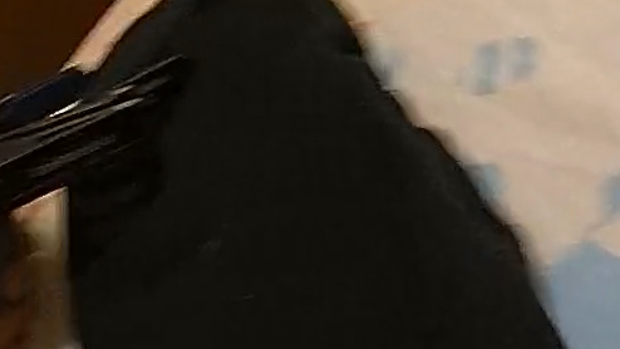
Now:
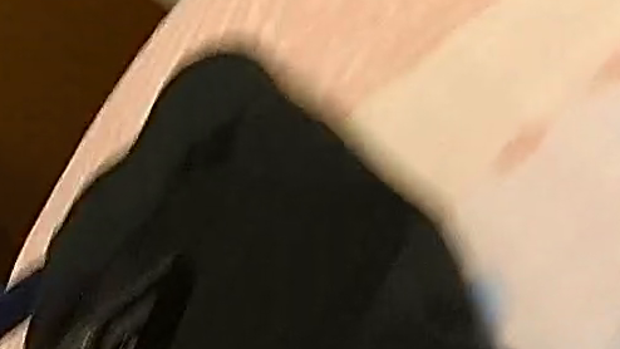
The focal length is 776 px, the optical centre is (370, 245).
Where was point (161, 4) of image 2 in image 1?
out of view
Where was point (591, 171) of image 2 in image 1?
out of view
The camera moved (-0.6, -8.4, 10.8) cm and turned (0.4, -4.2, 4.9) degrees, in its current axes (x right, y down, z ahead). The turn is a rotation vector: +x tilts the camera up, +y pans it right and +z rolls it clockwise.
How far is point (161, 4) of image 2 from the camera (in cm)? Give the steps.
Match in image 1: out of view, so can't triangulate
Depth by eye ≈ 172.7 cm
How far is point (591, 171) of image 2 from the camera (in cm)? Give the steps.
Match in image 1: out of view, so can't triangulate
Depth by eye ≈ 18.3 cm
